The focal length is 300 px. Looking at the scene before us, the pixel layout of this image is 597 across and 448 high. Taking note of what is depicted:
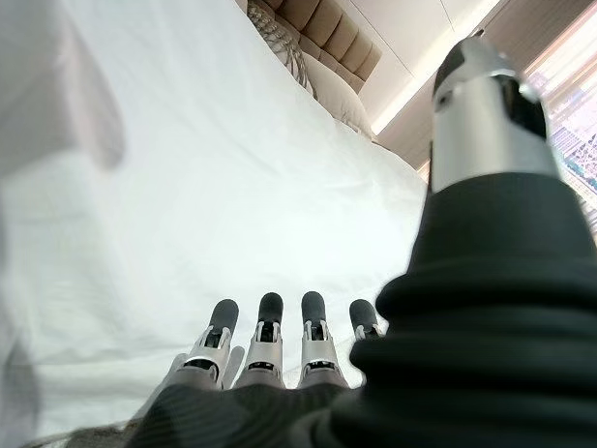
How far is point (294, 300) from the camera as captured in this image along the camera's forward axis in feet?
0.992

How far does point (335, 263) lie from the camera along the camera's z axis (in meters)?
0.386

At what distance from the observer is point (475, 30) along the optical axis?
8.018ft

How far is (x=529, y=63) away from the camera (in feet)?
7.652

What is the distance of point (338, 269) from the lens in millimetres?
380

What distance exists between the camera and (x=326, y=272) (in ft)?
1.195
